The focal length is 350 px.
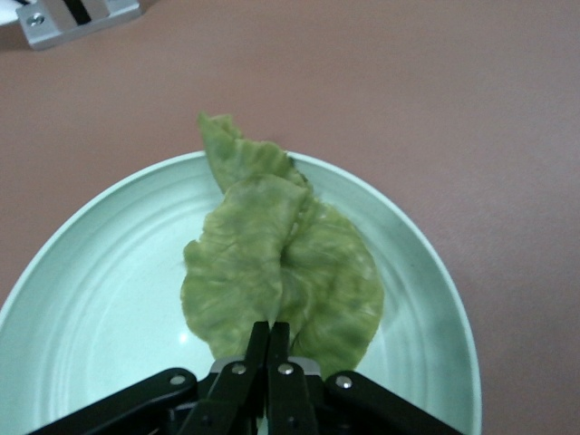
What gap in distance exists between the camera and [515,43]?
10.12 inches

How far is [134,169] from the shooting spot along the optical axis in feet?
0.678

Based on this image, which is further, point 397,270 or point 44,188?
point 44,188

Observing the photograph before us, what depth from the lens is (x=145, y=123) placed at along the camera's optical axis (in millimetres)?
221

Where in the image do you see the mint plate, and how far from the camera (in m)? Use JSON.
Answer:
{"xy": [91, 300], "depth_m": 0.169}

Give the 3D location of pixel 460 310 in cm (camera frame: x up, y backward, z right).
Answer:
(-3.8, -14.9, 7.2)

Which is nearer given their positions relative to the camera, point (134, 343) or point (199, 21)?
point (134, 343)

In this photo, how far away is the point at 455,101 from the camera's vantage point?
233 mm

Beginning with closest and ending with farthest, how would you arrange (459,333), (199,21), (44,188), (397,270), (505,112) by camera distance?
(459,333) → (397,270) → (44,188) → (505,112) → (199,21)

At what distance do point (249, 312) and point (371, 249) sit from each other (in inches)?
2.61

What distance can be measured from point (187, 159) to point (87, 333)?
9.6cm

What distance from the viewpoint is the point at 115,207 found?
0.175m

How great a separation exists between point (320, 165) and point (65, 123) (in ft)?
0.543

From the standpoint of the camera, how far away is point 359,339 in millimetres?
157

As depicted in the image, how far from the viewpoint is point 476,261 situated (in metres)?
0.187

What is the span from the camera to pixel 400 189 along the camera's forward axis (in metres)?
0.204

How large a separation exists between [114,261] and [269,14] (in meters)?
0.212

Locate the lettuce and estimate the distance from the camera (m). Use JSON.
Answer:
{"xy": [281, 272], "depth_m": 0.166}

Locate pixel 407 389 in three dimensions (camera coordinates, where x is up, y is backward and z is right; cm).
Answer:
(-7.5, -15.6, 5.1)
